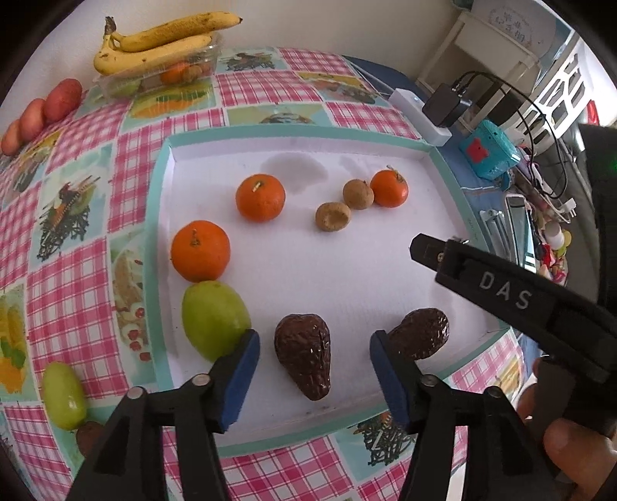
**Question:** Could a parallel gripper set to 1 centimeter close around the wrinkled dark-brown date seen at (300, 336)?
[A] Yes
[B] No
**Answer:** [B]

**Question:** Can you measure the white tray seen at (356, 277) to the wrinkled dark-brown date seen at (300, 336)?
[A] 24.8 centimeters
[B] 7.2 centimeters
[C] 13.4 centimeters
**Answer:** [B]

